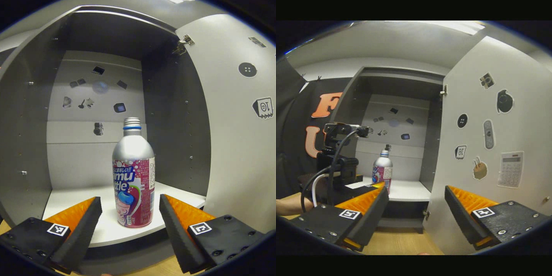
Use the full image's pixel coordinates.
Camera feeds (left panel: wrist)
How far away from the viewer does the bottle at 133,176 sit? 0.162 metres
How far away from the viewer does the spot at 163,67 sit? 0.384 metres
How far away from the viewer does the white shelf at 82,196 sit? 0.289 metres
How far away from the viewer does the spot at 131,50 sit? 0.427 metres
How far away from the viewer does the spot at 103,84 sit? 0.423 metres
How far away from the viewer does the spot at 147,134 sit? 0.472 metres
